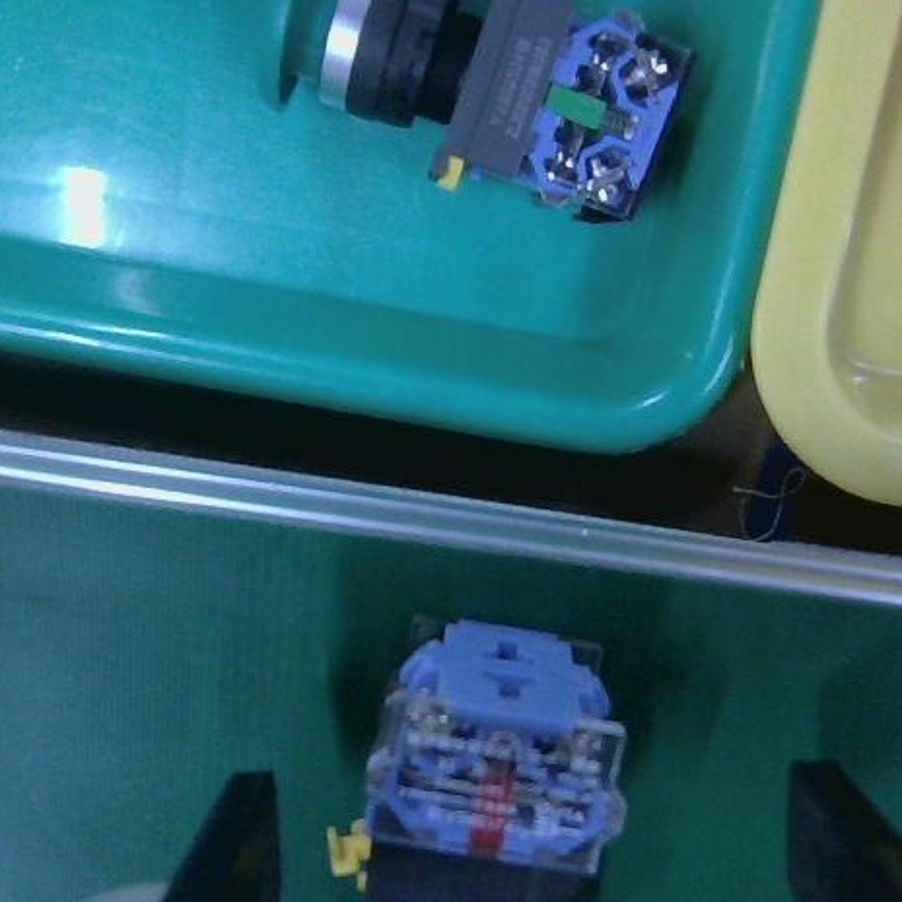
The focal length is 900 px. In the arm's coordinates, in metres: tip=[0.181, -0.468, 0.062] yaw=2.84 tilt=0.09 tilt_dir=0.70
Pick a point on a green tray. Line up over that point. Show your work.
Green tray: pixel (96, 183)
Going straight down, the gripper lands at: (527, 792)
Offset right in the image ~ -0.095 m
Offset up in the image ~ 0.113 m
Image right, in the arm's axes = (cos(yaw), sin(yaw)) = (cos(2.84), sin(2.84)) = (-0.955, 0.297)
Image up, in the arm's axes = (-sin(yaw), cos(yaw)) = (-0.297, -0.955)
Move = offset right * image right + offset up * image up = -0.095 * (-0.955, 0.297) + 0.113 * (-0.297, -0.955) = (0.057, -0.136) m
Goal = tip + move = (0.181, -0.468) + (0.057, -0.136) = (0.238, -0.604) m
Distance to move = sqrt(0.057**2 + (-0.136)**2) = 0.147 m
Lined up before moving (within 0.02 m)? 0.147 >= 0.02, so no
